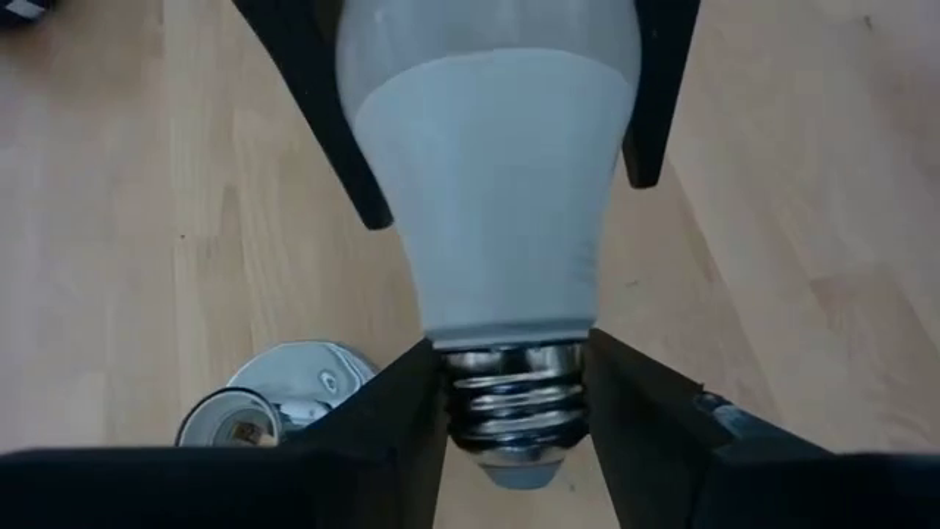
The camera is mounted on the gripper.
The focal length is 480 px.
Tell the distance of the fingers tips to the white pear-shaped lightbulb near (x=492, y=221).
38 mm
